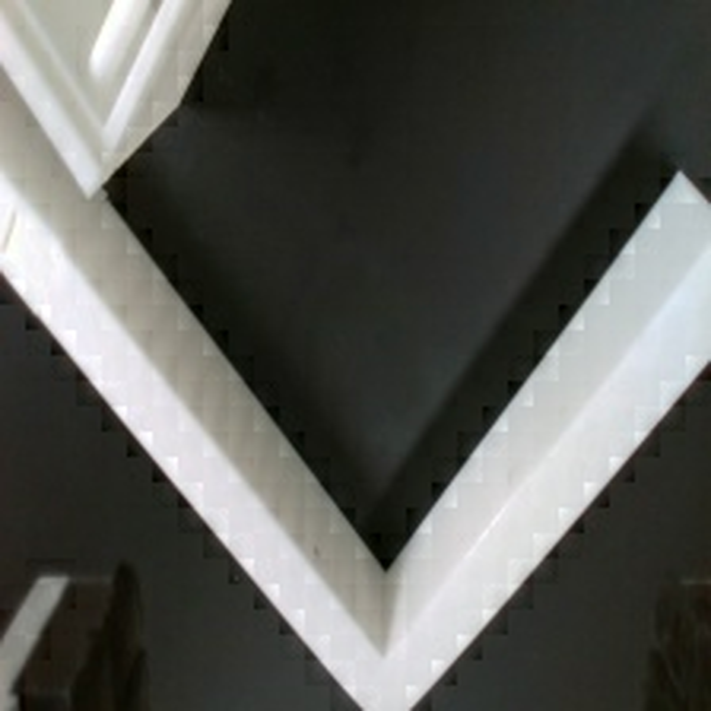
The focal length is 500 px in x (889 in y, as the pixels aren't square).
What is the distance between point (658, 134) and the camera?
17.4 cm

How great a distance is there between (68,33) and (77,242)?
0.058 m

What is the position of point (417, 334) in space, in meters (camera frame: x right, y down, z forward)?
(0.023, -0.003, 0.202)

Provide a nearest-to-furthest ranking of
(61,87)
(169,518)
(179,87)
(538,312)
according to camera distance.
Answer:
1. (61,87)
2. (179,87)
3. (538,312)
4. (169,518)

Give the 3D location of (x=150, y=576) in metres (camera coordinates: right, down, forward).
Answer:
(-0.104, 0.063, 0.248)

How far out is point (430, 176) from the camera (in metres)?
0.184

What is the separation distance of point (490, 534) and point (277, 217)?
0.105 meters

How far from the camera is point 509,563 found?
19.0cm

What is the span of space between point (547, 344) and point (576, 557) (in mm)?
65

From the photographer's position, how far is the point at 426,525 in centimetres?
22.2

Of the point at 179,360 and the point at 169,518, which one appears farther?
the point at 169,518

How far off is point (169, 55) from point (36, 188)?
2.84 inches

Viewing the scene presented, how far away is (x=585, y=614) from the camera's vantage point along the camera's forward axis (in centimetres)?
23.4

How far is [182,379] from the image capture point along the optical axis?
188 mm

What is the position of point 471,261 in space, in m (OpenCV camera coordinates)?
(0.042, -0.019, 0.192)

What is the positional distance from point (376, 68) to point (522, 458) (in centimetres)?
9.6

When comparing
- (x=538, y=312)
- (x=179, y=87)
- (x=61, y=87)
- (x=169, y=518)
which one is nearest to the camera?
(x=61, y=87)

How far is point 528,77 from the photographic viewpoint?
0.173m

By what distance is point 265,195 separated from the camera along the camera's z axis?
191 mm

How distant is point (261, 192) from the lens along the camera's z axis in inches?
7.50

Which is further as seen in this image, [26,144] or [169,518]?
[169,518]

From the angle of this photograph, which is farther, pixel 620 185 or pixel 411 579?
pixel 411 579

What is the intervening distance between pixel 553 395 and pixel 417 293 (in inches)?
2.16
